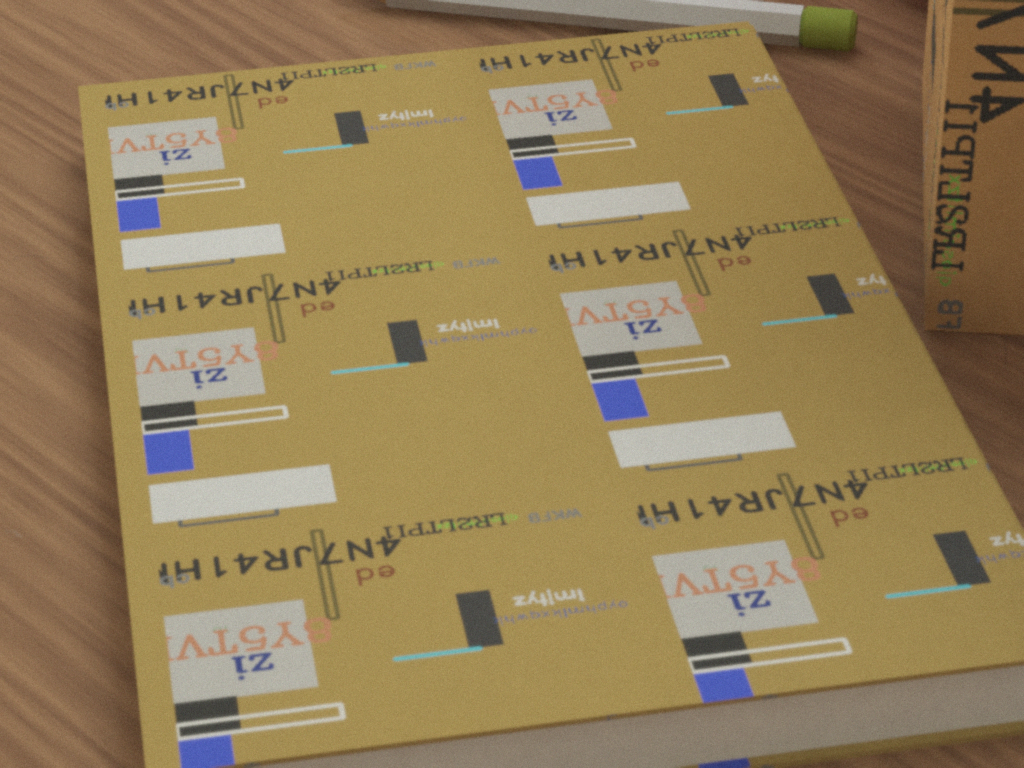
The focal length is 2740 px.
Distance of the spot at pixel <459, 369> from the lens, in mm?
Answer: ~468 millimetres
How far is the spot at pixel <537, 646> from where the picture was taken, in mm?
Answer: ~409 millimetres
Which is the far one, the spot at pixel <507, 46> or the spot at pixel <771, 383>?
Answer: the spot at pixel <507, 46>
How far is the spot at pixel <434, 643> from where the picture was taken, in mm?
Answer: ~410 millimetres
distance camera the spot at pixel <2, 172>
I need it in mm.
Answer: ~554 millimetres
How far does the camera sit from the spot at pixel <707, 527>, in mm?
Answer: ~432 millimetres
Find the distance between the spot at pixel <507, 46> and the spot at pixel <434, 643>. I need it in mm.
Answer: ~188 millimetres
